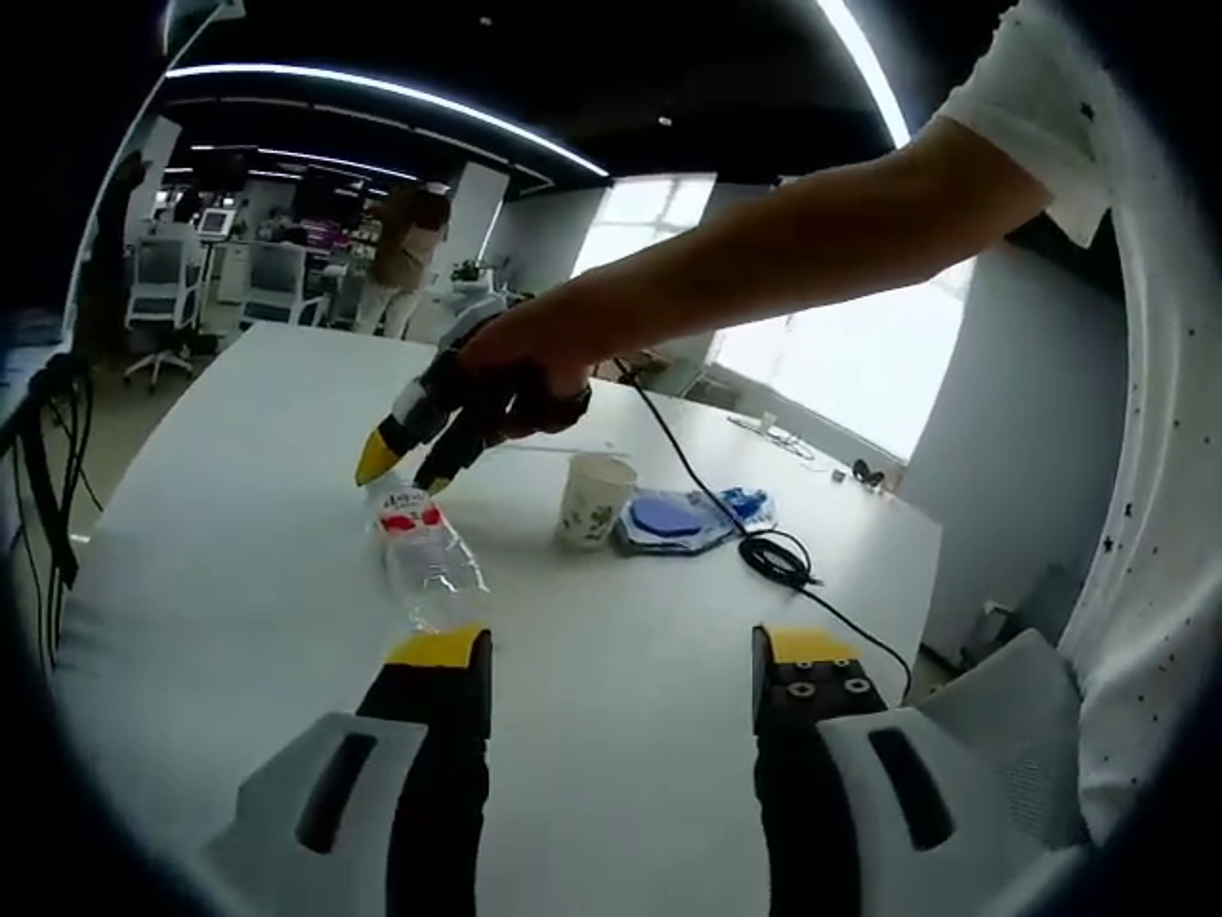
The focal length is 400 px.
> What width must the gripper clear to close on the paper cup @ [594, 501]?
2.2 inches
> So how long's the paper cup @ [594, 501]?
3.9 inches
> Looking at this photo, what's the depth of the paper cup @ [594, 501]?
14.5 inches
